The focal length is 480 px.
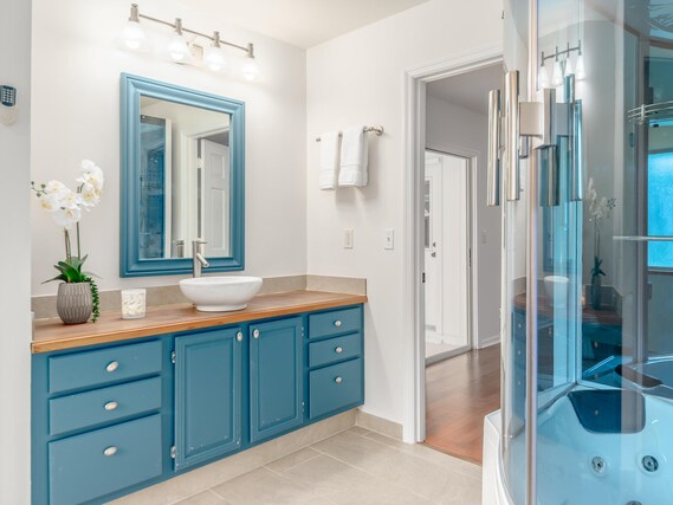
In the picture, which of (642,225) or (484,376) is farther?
(484,376)

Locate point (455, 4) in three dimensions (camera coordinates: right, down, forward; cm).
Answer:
(61, -128, 243)

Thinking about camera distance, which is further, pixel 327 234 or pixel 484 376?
pixel 484 376

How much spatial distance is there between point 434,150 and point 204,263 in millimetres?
2496

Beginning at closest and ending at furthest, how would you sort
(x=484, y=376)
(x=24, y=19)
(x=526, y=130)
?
(x=526, y=130) < (x=24, y=19) < (x=484, y=376)

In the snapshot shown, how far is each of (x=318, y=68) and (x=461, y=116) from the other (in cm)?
195

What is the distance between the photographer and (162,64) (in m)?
2.48

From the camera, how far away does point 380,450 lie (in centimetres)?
256

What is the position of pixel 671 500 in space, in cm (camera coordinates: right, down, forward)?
(76, 57, 107)

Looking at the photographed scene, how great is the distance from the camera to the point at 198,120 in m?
2.61

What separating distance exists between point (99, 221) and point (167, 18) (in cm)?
112

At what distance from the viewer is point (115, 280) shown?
2.32 metres

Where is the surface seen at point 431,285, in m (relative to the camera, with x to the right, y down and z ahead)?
(1.01, 0.35, 5.06)

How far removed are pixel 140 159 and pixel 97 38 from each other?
1.87ft

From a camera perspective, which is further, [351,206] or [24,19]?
[351,206]

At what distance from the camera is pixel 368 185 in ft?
9.35

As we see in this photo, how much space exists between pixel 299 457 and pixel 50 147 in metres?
1.91

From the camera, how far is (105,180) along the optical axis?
2287 mm

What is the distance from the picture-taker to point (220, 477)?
2258mm

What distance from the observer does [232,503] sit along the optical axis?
207 cm

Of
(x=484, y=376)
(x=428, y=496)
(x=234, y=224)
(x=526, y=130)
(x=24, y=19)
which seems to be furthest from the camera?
(x=484, y=376)

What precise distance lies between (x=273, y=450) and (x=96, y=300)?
1160 millimetres

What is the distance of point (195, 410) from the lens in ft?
6.80
